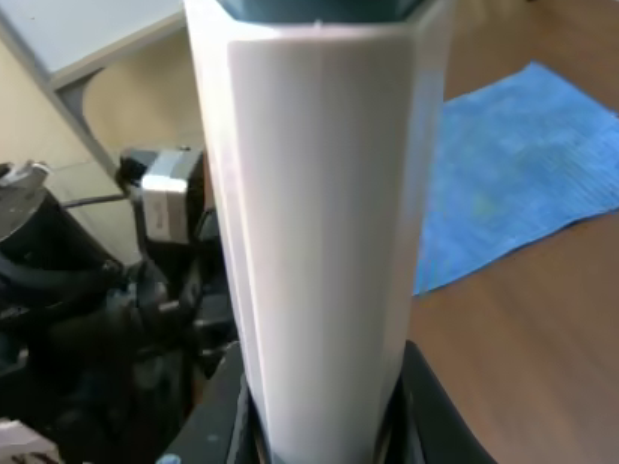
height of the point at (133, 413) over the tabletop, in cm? 10.5
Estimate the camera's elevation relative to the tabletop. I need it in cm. 40.3
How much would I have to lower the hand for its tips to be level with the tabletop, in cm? 32.2
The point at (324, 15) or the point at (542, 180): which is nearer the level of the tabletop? point at (542, 180)
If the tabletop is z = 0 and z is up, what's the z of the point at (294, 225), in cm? 36.9
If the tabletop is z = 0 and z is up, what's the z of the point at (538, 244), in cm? 0.0
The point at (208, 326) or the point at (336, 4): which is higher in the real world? point at (336, 4)
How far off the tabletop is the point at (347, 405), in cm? 33.8
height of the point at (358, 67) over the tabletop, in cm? 38.3
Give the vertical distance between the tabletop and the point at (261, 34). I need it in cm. 38.9
